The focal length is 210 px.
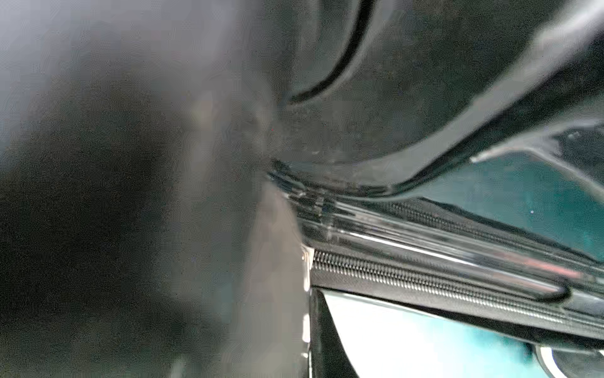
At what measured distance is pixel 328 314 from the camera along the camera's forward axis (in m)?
0.077

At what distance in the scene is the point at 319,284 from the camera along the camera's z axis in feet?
0.619

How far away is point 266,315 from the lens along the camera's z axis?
16.3 cm

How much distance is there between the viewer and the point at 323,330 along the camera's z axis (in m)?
0.069
